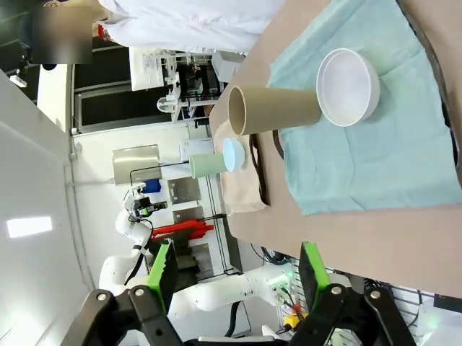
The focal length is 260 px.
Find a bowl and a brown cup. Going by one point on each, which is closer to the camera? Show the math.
Bowl: pixel (347, 81), depth ≈ 37.2 cm
Brown cup: pixel (258, 109), depth ≈ 41.0 cm
Compare the depths: 37.2 < 41.0
Answer: bowl
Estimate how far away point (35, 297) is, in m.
1.998
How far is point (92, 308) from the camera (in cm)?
8.4
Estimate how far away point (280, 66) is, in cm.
55.5
